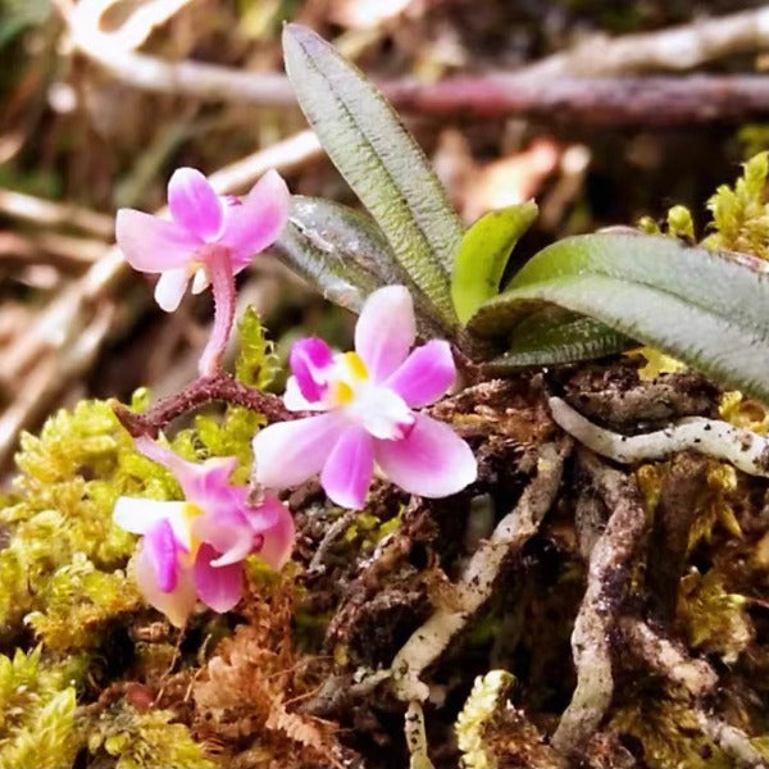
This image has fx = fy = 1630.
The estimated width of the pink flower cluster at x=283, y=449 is 0.029 meters.
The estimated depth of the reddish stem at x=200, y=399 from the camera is 0.130 meters.
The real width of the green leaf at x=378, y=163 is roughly 0.007 meters.
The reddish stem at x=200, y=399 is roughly 0.002 meters across.
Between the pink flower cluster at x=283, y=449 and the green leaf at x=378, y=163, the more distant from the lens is the green leaf.
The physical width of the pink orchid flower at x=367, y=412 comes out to 0.017 meters.
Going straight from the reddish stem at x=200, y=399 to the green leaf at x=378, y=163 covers 0.031 meters.
